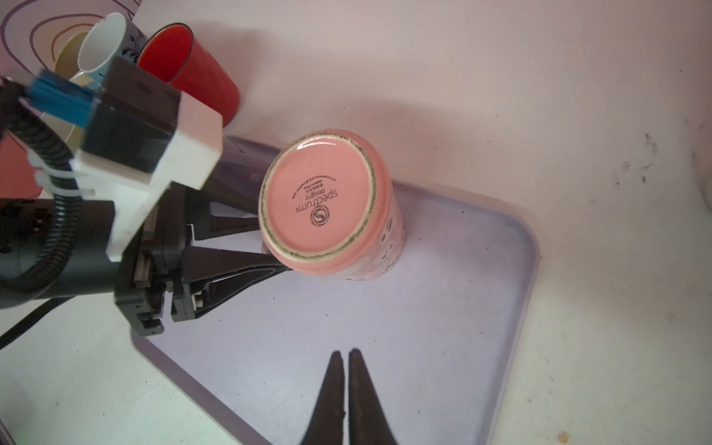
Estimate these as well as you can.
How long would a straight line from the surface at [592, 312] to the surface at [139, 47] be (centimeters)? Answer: Approximately 52.6 centimeters.
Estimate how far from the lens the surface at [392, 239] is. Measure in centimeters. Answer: It's roughly 17.3 centimeters from the lens.
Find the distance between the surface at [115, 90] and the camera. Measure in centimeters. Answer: That's 9.3 centimeters.
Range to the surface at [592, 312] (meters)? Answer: 0.186 meters.
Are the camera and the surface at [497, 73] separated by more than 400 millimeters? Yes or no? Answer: No.
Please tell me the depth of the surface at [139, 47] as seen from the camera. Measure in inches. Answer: It's 12.1 inches away.
